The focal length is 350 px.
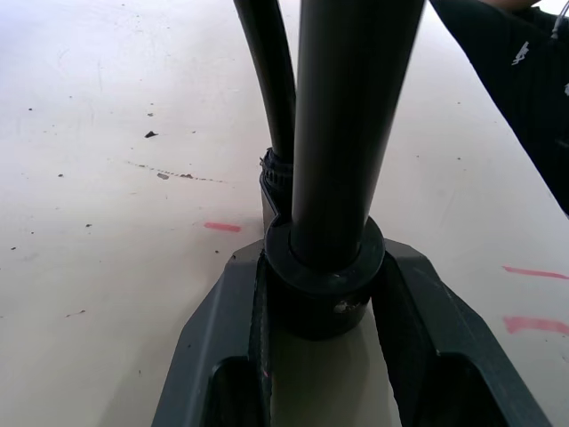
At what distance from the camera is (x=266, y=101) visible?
7.8 cm

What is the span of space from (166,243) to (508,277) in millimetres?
107

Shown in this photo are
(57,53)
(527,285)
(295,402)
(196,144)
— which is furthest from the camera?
(57,53)

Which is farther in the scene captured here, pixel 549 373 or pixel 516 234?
pixel 516 234

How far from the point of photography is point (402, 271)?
71 mm

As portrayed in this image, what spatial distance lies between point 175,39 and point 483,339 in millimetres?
210

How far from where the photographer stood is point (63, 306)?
0.092 meters

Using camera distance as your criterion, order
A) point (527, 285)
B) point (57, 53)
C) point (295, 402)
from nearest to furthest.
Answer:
point (295, 402), point (527, 285), point (57, 53)

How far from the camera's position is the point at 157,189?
123mm

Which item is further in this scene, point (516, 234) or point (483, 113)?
point (483, 113)

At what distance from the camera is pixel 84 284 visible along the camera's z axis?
3.82 inches

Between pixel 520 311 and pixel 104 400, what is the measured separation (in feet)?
0.372

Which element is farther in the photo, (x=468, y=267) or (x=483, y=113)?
(x=483, y=113)

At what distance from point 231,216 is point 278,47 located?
2.34 inches

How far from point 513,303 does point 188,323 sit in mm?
95

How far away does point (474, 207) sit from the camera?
5.23 inches

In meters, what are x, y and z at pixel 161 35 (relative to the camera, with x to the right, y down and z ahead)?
(-0.072, -0.103, 0.204)

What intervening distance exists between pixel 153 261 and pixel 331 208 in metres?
0.063

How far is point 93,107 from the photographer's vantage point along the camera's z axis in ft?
0.499

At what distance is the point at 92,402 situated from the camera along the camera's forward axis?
0.257 feet

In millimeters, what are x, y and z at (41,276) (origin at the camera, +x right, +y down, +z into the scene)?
(-68, 18, 98)

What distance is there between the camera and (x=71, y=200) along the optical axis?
0.381 feet

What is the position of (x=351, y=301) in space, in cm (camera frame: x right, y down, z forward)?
(1.4, 1.8, 7.3)
